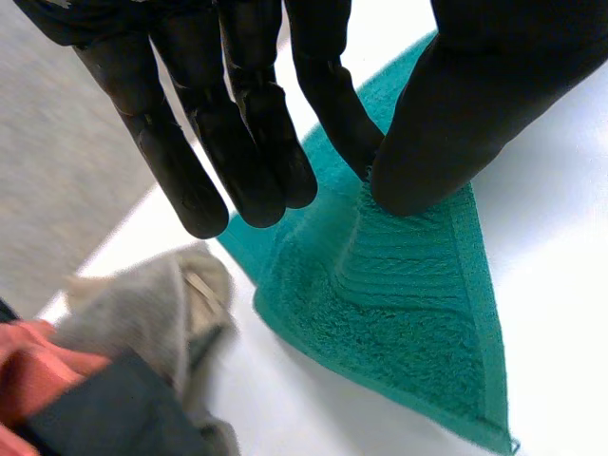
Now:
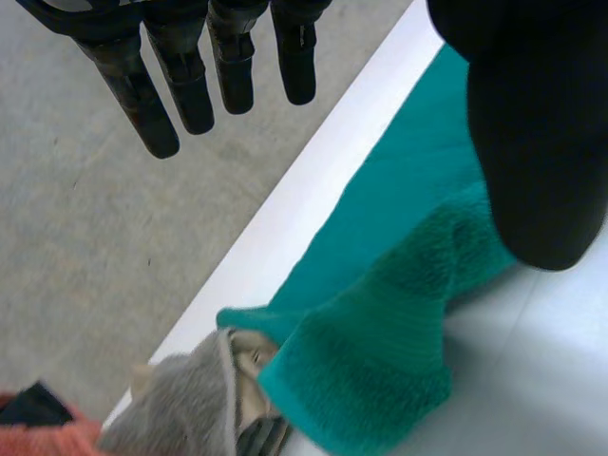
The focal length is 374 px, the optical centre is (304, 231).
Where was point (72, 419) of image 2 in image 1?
[16, 318]
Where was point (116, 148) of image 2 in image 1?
[51, 53]
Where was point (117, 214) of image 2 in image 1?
[49, 125]
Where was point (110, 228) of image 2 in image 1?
[41, 139]
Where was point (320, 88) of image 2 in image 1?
hidden
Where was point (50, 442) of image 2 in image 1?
[7, 335]
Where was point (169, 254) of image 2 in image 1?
[103, 174]
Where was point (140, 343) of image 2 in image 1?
[66, 258]
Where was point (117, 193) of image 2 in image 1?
[50, 102]
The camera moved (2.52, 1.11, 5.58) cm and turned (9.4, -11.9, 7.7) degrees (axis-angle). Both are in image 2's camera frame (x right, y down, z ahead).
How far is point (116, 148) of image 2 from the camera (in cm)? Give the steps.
Same point in image 1: (51, 53)
Lens distortion: small
With the camera's turn undone = (51, 53) rotated by (-9.4, 11.9, -7.7) degrees = (147, 162)
Parallax in x = 147 - 116 = 31 px
Pixels from centre = 147 - 304 = -157 px
Depth = (focal length · move right - pixels from centre · move ahead) / parallax = (374 · 2.52 - (-157) · 5.58) / 31 = (942.48 - (-876.06)) / 31 = 1818.54 / 31 = 58.7 cm
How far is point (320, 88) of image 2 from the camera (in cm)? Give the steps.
Same point in image 1: hidden, so can't triangulate
Depth ≈ 75.3 cm
